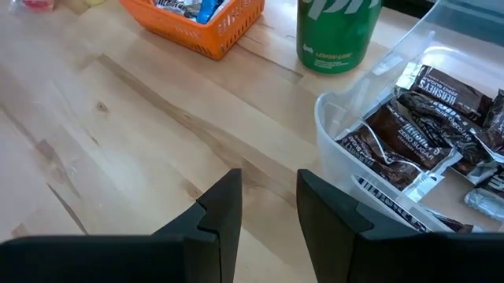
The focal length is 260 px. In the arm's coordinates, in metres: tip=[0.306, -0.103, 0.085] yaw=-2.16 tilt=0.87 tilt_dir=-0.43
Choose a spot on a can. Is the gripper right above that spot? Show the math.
Can: at (336, 22)
Where the gripper would land: (289, 224)
Offset right in the picture: about 0.046 m
Offset up in the picture: about 0.128 m
Picture right, in the arm's axes = (cos(yaw), sin(yaw)) = (cos(-2.16), sin(-2.16)) = (-0.556, -0.831)
Picture up, in the arm's axes = (-sin(yaw), cos(yaw)) = (0.831, -0.556)
Move = offset right * picture right + offset up * picture up = 0.046 * (-0.556, -0.831) + 0.128 * (0.831, -0.556) = (0.081, -0.109) m
New position = tip + move = (0.306, -0.103) + (0.081, -0.109) = (0.387, -0.212) m
Distance to move = sqrt(0.081^2 + (-0.109)^2) = 0.136 m
Lined up (within 0.02 m)? 0.136 >= 0.02, so no
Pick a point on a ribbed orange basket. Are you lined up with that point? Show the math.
Ribbed orange basket: at (209, 38)
Where the gripper would land: (289, 224)
Offset right in the picture: about -0.060 m
Offset up in the picture: about 0.158 m
Picture right, in the arm's axes = (cos(yaw), sin(yaw)) = (cos(-2.16), sin(-2.16)) = (-0.556, -0.831)
Picture up, in the arm's axes = (-sin(yaw), cos(yaw)) = (0.831, -0.556)
Move = offset right * picture right + offset up * picture up = -0.060 * (-0.556, -0.831) + 0.158 * (0.831, -0.556) = (0.165, -0.038) m
New position = tip + move = (0.306, -0.103) + (0.165, -0.038) = (0.471, -0.141) m
Distance to move = sqrt(0.165^2 + (-0.038)^2) = 0.169 m
Lined up (within 0.02 m)? 0.169 >= 0.02, so no
